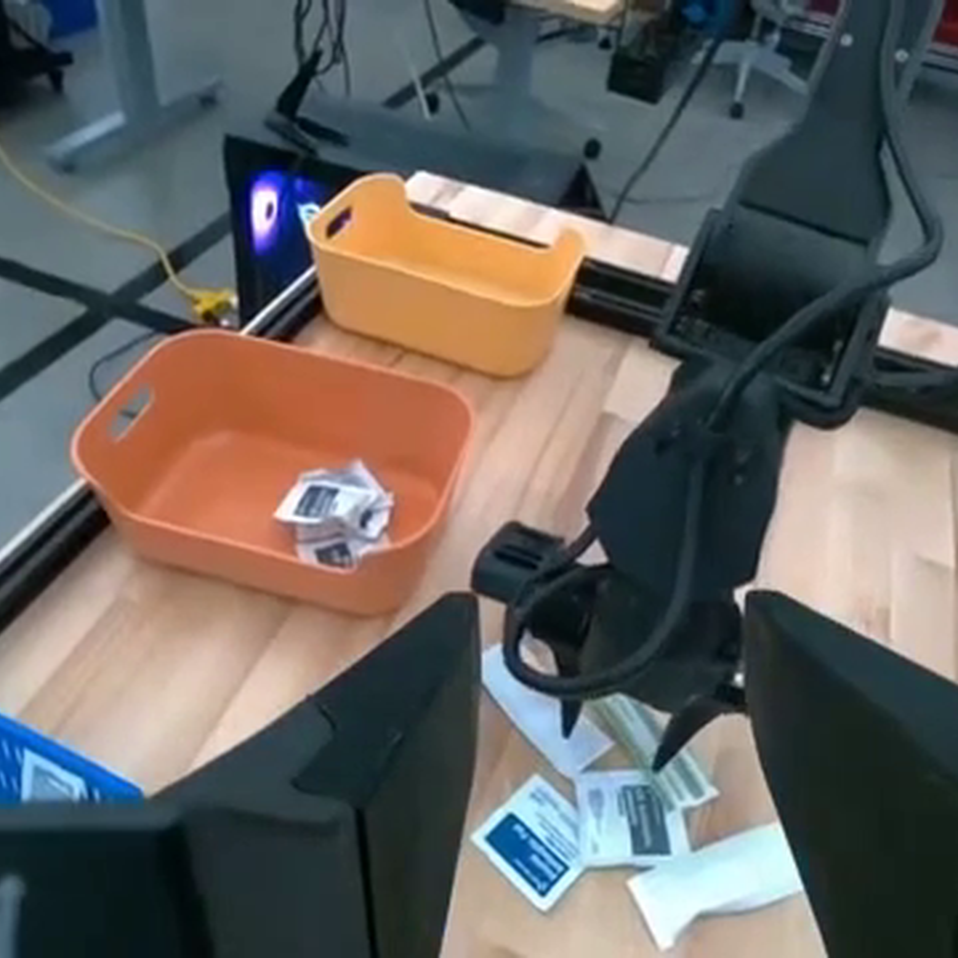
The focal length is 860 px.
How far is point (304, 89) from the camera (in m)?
1.32
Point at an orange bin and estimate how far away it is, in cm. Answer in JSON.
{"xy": [256, 411], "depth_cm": 57.1}
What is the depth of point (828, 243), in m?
0.33
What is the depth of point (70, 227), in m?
2.23
